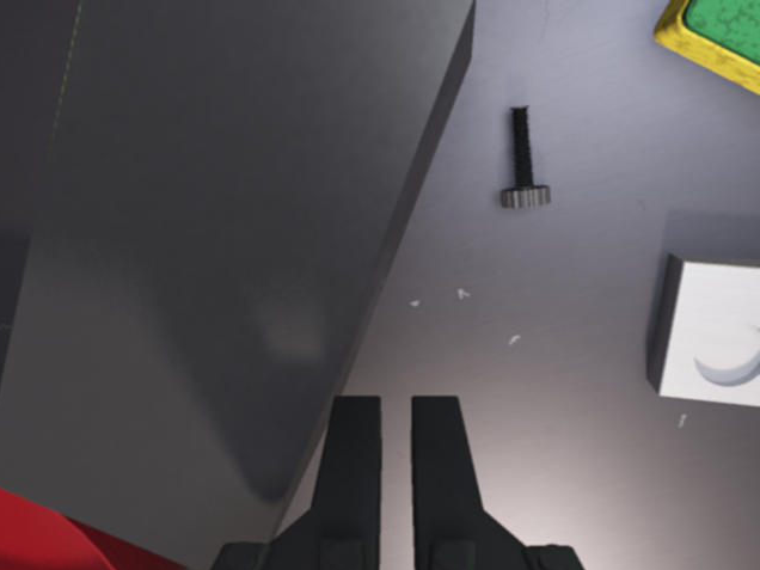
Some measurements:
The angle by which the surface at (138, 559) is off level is 86 deg.
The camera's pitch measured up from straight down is 16 deg.
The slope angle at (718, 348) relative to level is 0 deg.
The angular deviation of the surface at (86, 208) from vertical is 90 deg.
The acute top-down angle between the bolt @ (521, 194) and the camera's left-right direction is 83 deg.
